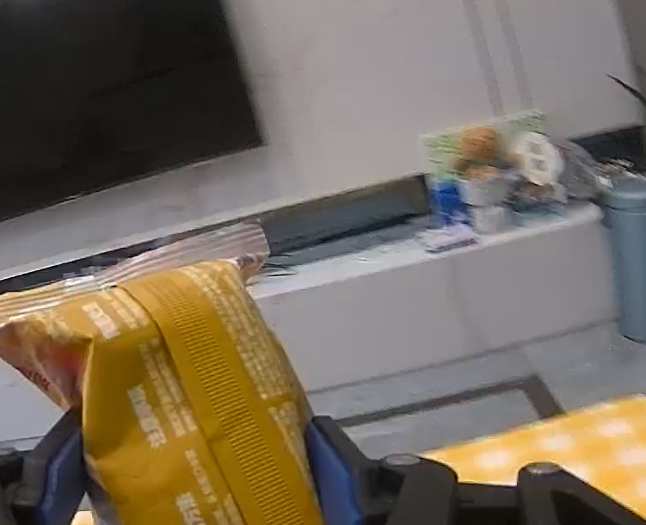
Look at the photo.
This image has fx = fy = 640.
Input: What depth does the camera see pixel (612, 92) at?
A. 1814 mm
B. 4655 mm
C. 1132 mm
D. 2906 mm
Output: A
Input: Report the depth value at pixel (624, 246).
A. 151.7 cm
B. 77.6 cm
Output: A
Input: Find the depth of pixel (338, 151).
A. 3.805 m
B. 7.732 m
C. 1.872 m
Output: C
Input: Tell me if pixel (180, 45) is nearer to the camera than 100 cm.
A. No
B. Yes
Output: A
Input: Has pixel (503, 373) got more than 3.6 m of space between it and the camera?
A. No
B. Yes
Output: A
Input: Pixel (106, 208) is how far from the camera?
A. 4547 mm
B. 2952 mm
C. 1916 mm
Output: C
